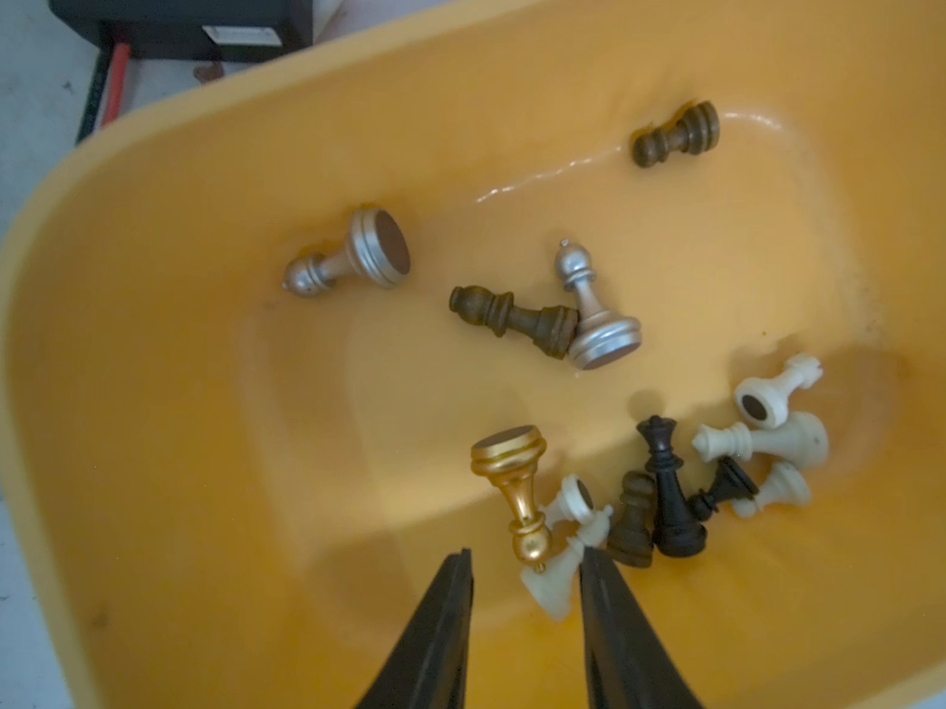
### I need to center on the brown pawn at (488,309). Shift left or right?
left

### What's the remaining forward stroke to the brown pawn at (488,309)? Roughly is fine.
6 centimeters

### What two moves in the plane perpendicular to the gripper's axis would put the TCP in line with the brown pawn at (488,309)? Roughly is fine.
1 centimeter left and 4 centimeters up

